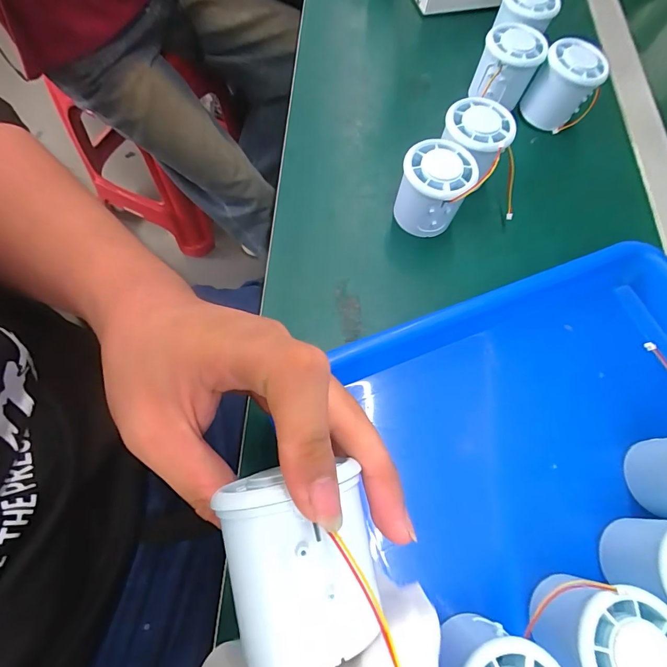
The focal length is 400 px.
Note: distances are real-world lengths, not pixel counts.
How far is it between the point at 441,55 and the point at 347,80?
0.121 m

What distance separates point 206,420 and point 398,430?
0.495 ft

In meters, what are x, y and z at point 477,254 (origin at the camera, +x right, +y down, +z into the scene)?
(0.124, -0.068, 0.342)

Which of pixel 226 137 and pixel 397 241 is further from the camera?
pixel 226 137

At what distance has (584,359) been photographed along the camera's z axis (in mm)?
306

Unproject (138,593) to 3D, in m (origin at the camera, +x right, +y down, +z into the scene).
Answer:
(-0.154, 0.205, 0.314)

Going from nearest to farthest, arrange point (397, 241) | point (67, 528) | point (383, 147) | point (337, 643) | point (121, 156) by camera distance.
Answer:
1. point (337, 643)
2. point (67, 528)
3. point (397, 241)
4. point (383, 147)
5. point (121, 156)

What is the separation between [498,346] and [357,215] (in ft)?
0.545

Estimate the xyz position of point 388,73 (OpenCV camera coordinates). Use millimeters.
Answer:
(59, -281, 431)

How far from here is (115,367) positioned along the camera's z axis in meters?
0.168

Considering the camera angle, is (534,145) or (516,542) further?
(534,145)

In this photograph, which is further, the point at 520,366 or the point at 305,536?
the point at 520,366

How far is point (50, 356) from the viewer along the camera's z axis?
0.266m

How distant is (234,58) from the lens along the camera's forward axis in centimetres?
80.7

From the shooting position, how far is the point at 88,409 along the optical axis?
10.55 inches

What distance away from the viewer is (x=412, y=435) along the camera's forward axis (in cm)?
28.1

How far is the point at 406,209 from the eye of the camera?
0.333 m

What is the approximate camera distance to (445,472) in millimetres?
278

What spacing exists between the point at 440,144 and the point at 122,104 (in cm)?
61.8

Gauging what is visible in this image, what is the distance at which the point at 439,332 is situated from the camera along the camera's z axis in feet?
0.945

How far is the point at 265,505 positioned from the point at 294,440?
0.085 ft

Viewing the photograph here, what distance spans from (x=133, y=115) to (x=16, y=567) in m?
0.704

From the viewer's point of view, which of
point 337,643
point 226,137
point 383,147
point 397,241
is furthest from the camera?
point 226,137
